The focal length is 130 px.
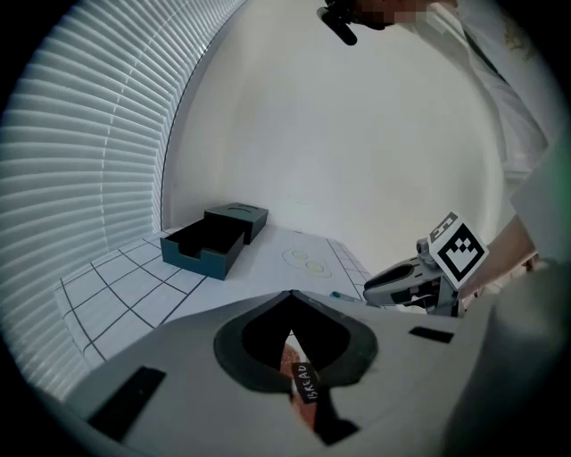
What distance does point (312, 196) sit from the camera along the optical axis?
21.51 inches

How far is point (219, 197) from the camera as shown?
555 millimetres

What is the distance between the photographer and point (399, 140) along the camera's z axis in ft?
1.528

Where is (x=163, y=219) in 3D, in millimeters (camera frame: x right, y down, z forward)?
(-336, -23, 293)

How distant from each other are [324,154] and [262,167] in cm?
26.0

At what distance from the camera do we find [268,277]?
0.249 meters

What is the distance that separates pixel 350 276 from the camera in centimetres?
31.5

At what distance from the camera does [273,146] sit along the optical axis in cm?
50.3

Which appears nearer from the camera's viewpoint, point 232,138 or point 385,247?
point 232,138

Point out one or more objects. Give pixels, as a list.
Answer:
- bread drawing [302,383]

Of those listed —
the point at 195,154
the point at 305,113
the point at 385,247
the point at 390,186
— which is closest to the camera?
the point at 195,154

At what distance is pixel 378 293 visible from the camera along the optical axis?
0.166 metres

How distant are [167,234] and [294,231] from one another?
0.452 m

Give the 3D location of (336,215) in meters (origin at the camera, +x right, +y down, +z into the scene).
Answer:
(0.218, -0.052, 0.561)

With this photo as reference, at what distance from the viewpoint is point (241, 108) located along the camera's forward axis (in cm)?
46.1

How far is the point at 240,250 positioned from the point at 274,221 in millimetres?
288

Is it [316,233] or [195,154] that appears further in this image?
[316,233]

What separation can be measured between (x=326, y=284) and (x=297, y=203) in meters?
0.364
